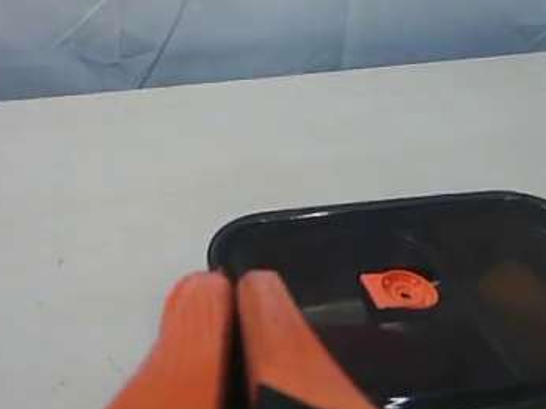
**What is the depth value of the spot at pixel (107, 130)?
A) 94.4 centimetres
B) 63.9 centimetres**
B) 63.9 centimetres

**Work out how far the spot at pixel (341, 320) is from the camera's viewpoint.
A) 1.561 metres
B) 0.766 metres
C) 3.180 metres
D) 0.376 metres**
D) 0.376 metres

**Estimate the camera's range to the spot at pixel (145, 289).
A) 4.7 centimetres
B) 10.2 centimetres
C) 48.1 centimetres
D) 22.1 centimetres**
C) 48.1 centimetres

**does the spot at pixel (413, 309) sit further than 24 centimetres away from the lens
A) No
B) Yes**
B) Yes

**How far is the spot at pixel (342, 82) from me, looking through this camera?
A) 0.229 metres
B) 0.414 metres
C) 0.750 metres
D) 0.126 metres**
C) 0.750 metres

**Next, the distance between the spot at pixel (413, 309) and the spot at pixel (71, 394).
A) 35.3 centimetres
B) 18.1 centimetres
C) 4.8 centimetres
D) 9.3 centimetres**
B) 18.1 centimetres

